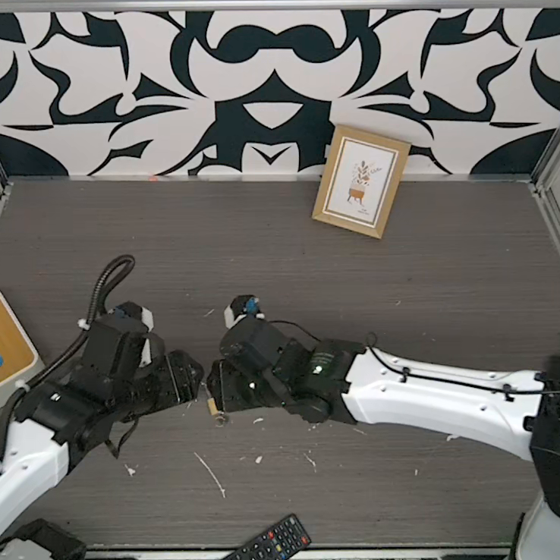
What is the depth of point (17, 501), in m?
0.514
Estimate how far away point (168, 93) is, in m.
1.135
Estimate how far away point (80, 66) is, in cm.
107.7
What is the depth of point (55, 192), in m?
1.250
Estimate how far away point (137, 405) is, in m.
0.692
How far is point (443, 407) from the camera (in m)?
0.522
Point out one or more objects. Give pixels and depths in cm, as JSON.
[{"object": "wooden picture frame", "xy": [358, 173], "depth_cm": 111.8}]
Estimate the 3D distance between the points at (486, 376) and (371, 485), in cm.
40.8
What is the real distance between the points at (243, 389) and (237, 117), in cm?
62.1
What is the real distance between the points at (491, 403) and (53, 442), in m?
0.398
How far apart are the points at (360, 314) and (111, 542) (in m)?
0.543
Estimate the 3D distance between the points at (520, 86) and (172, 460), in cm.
94.0
